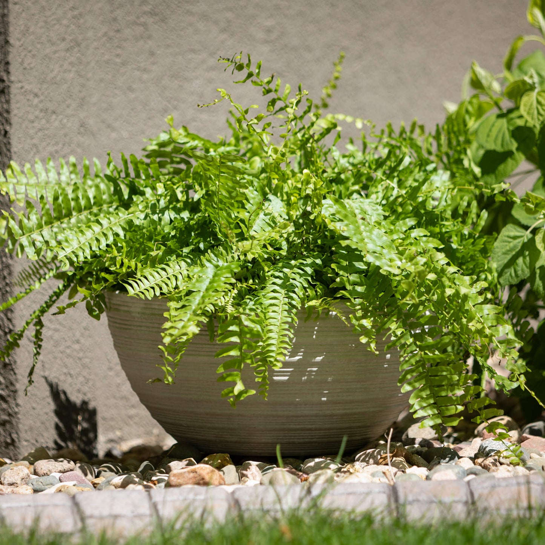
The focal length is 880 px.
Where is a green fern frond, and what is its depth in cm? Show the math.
Location: (278, 316)
Edge pixels: (260, 394), (292, 261)
Span in the image = √((292 − 260)² + (394 − 261)²) = 137 px
Actual span ≈ 16.8 cm
Distance from the camera = focal length × actual span / span in the image = 880 × 16.8 / 137 = 107.9 cm
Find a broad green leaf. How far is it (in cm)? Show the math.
Location: (514, 254)
Edge pixels: (511, 283), (517, 225)
Span in the image = √((517 − 511)² + (283 − 225)²) = 58 px
Actual span ≈ 8.4 cm
Distance from the camera = focal length × actual span / span in the image = 880 × 8.4 / 58 = 127.4 cm
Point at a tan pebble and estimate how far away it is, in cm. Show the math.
Location: (196, 476)
Edge pixels: (168, 477), (222, 475)
Span in the image = √((222 − 168)² + (477 − 475)²) = 54 px
Actual span ≈ 6.5 cm
Distance from the camera = focal length × actual span / span in the image = 880 × 6.5 / 54 = 105.9 cm
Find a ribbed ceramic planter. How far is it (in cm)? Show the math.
Location: (291, 404)
Edge pixels: (121, 364), (402, 408)
Span in the image = √((402 − 121)² + (408 − 364)²) = 284 px
Actual span ≈ 37.9 cm
Distance from the camera = focal length × actual span / span in the image = 880 × 37.9 / 284 = 117.4 cm
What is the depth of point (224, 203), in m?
1.125
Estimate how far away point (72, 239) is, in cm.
112.5
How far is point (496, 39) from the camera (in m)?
1.873
